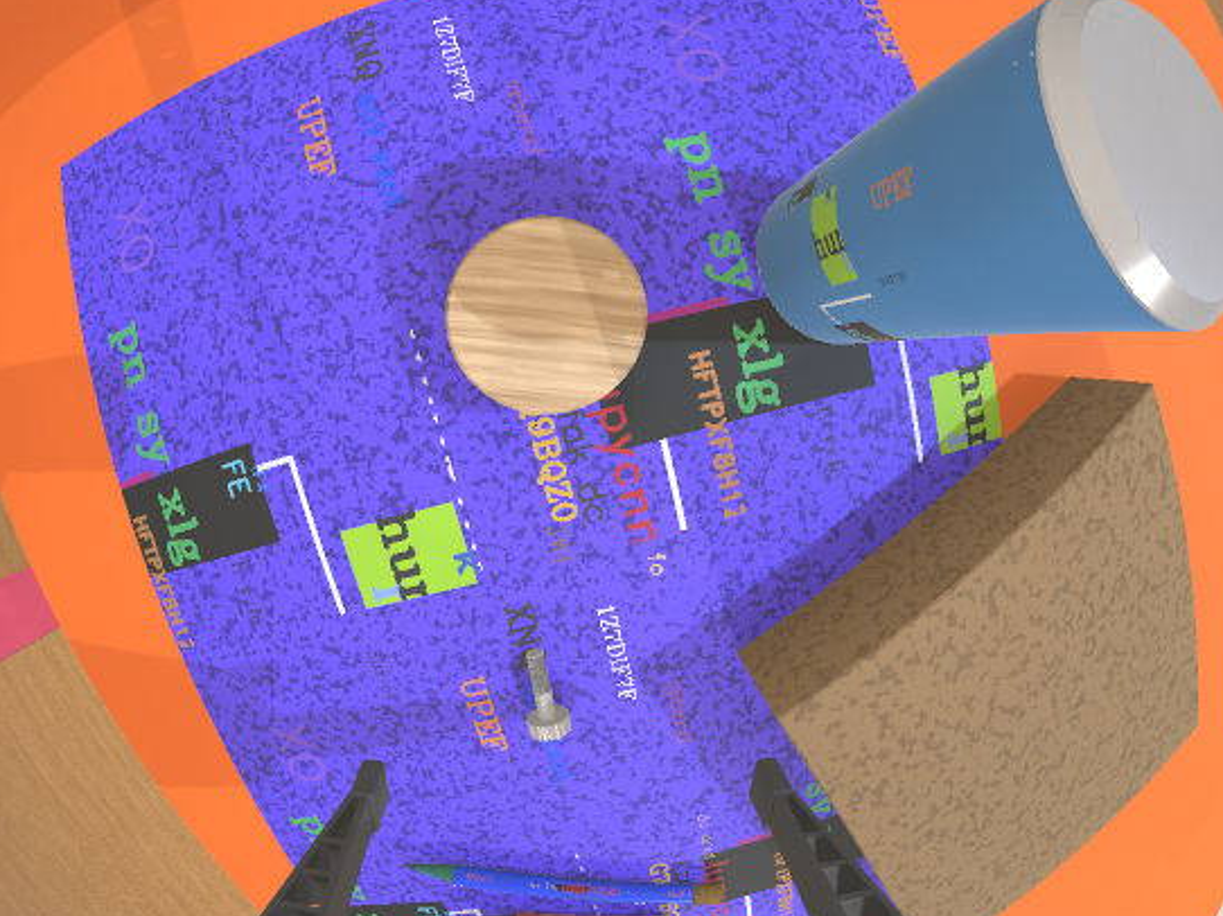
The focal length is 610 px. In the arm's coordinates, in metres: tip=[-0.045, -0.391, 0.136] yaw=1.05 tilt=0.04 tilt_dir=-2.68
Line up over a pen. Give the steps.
Pen: at (574, 885)
Where the gripper would land: (569, 674)
Error right in the picture ~ 0.005 m
Error up in the picture ~ -0.097 m
Picture right, in the arm's axes = (cos(yaw), sin(yaw)) = (cos(1.05), sin(1.05)) = (0.498, 0.867)
Picture up, in the arm's axes = (-sin(yaw), cos(yaw)) = (-0.867, 0.498)
Move = error right * picture right + error up * picture up = 0.005 * (0.498, 0.867) + (-0.097) * (-0.867, 0.498) = (0.087, -0.044) m
New position = tip + move = (-0.045, -0.391) + (0.087, -0.044) = (0.042, -0.435) m
Distance to move = sqrt(0.087**2 + (-0.044)**2) = 0.097 m
Already lined up (within 0.02 m)? 0.097 >= 0.02, so no
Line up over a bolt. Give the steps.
Bolt: at (547, 714)
Where the gripper would land: (569, 674)
Error right in the picture ~ -0.007 m
Error up in the picture ~ -0.010 m
Picture right, in the arm's axes = (cos(yaw), sin(yaw)) = (cos(1.05), sin(1.05)) = (0.498, 0.867)
Picture up, in the arm's axes = (-sin(yaw), cos(yaw)) = (-0.867, 0.498)
Move = error right * picture right + error up * picture up = -0.007 * (0.498, 0.867) + (-0.010) * (-0.867, 0.498) = (0.005, -0.011) m
New position = tip + move = (-0.045, -0.391) + (0.005, -0.011) = (-0.040, -0.402) m
Distance to move = sqrt(0.005**2 + (-0.011)**2) = 0.012 m
Already lined up (within 0.02 m)? 0.012 < 0.02, so yes
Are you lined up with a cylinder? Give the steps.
Cylinder: at (547, 314)
Where the gripper would land: (569, 674)
Error right in the picture ~ -0.009 m
Error up in the picture ~ 0.114 m
Picture right, in the arm's axes = (cos(yaw), sin(yaw)) = (cos(1.05), sin(1.05)) = (0.498, 0.867)
Picture up, in the arm's axes = (-sin(yaw), cos(yaw)) = (-0.867, 0.498)
Move = error right * picture right + error up * picture up = -0.009 * (0.498, 0.867) + 0.114 * (-0.867, 0.498) = (-0.103, 0.049) m
New position = tip + move = (-0.045, -0.391) + (-0.103, 0.049) = (-0.148, -0.342) m
Distance to move = sqrt((-0.103)**2 + 0.049**2) = 0.114 m
Lined up (within 0.02 m)? 0.114 >= 0.02, so no
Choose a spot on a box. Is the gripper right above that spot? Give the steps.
Box: at (1000, 662)
Where the gripper would land: (569, 674)
Error right in the picture ~ 0.134 m
Error up in the picture ~ 0.019 m
Picture right, in the arm's axes = (cos(yaw), sin(yaw)) = (cos(1.05), sin(1.05)) = (0.498, 0.867)
Picture up, in the arm's axes = (-sin(yaw), cos(yaw)) = (-0.867, 0.498)
Move = error right * picture right + error up * picture up = 0.134 * (0.498, 0.867) + 0.019 * (-0.867, 0.498) = (0.050, 0.126) m
New position = tip + move = (-0.045, -0.391) + (0.050, 0.126) = (0.005, -0.265) m
Distance to move = sqrt(0.050**2 + 0.126**2) = 0.136 m
Lined up (within 0.02 m)? 0.136 >= 0.02, so no
